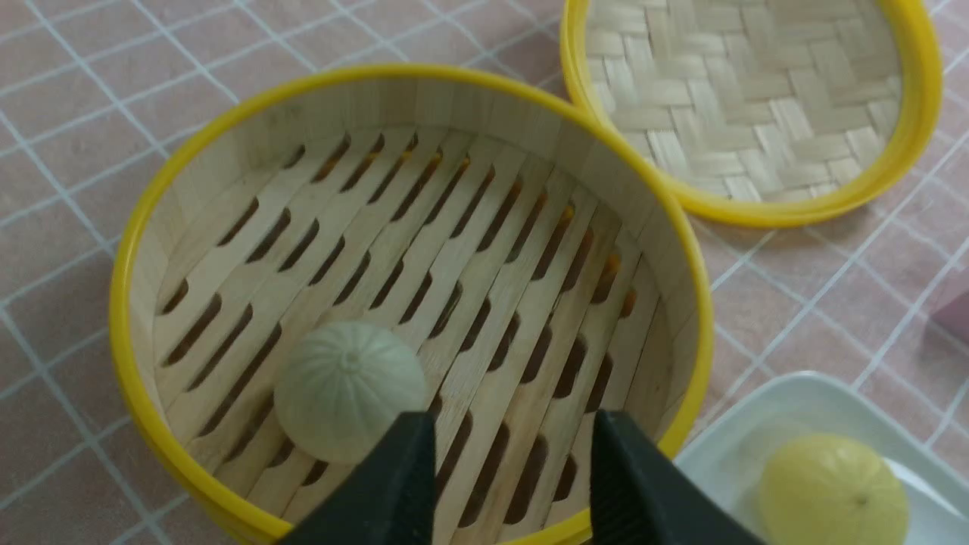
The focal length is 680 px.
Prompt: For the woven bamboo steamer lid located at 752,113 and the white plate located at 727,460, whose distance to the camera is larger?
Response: the woven bamboo steamer lid

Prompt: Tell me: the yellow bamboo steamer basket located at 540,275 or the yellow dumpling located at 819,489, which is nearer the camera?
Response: the yellow dumpling

